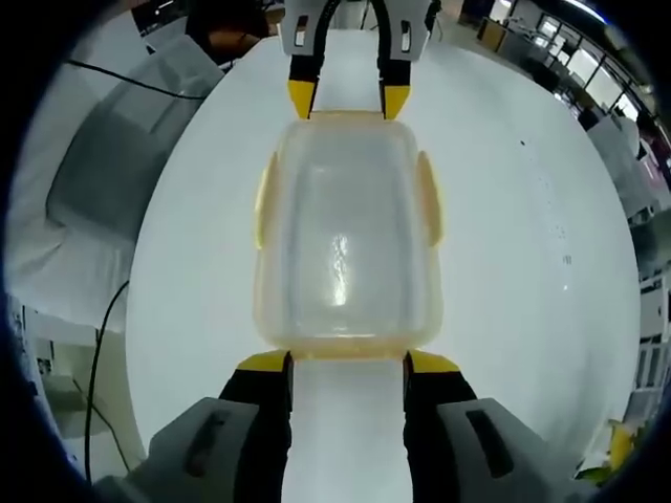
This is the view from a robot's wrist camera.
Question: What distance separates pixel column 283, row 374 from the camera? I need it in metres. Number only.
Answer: 0.080

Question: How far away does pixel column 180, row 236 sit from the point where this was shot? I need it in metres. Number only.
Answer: 0.206

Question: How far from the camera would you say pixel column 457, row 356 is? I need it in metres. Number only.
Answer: 0.171

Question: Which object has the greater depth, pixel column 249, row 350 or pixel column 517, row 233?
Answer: pixel column 517, row 233

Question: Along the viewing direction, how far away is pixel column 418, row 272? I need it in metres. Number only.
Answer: 0.183

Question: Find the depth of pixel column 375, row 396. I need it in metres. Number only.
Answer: 0.163

